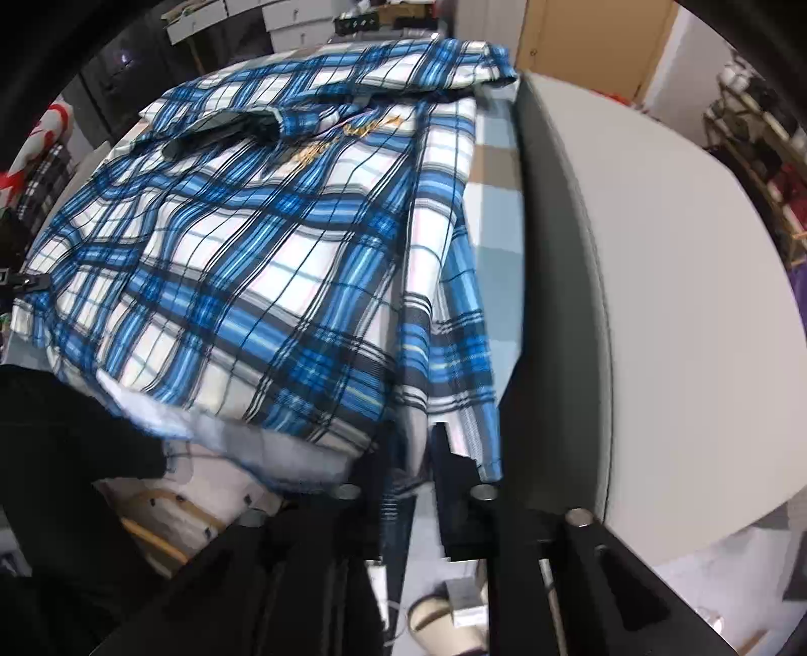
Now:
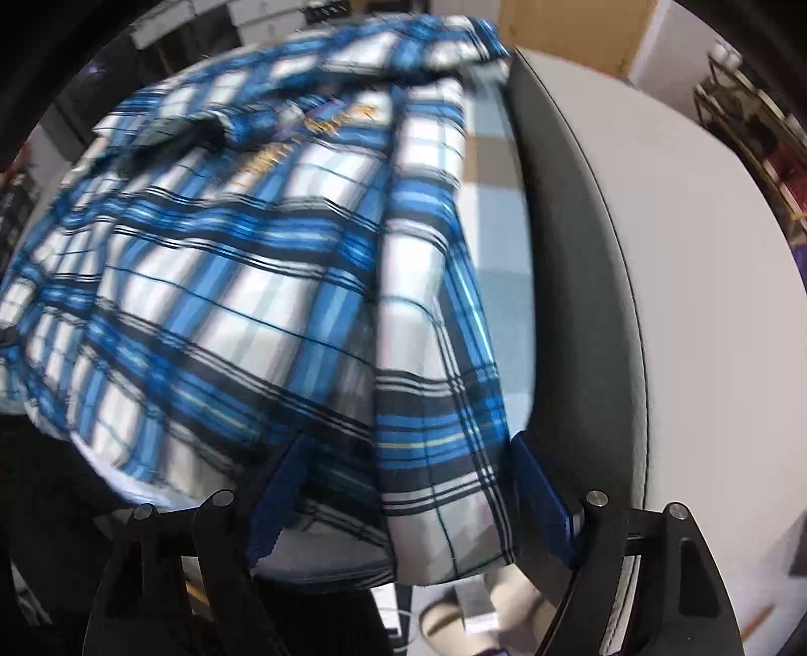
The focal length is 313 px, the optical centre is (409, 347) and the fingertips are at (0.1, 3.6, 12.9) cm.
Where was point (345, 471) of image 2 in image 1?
[360, 387]
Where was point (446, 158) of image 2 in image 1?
[459, 160]
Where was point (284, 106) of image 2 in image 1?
[325, 111]
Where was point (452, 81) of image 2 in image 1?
[468, 99]
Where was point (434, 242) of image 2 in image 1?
[448, 217]
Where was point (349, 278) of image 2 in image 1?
[373, 243]
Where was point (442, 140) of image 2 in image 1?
[456, 146]
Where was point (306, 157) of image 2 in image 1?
[342, 154]
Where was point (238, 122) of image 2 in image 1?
[286, 119]
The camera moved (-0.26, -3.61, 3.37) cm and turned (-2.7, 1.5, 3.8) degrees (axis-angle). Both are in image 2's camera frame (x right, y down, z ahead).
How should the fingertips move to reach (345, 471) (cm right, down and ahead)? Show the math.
Same point in image 1: (360, 387)
Lens distortion: too large to triangulate
Depth by eye ≈ 11.8 cm
Right of the camera ≈ -2.6 cm
Down from the camera ≈ 5.0 cm
Offset = (right, down, depth) − fingertips = (-2.6, 5.0, 11.8) − (0.1, 3.6, 12.9) = (-2.7, 1.4, -1.1) cm
Is that point where the fingertips would close? maybe
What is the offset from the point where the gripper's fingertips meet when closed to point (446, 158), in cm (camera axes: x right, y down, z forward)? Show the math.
Same point in image 1: (459, 160)
Lens distortion: too large to triangulate
Depth by eye ≈ 15.7 cm
Right of the camera ≈ 2.2 cm
Down from the camera ≈ -11.0 cm
Offset = (right, down, depth) − fingertips = (2.2, -11.0, 15.7) − (0.1, 3.6, 12.9) = (2.1, -14.6, 2.8) cm
Is that point where the fingertips would close? no
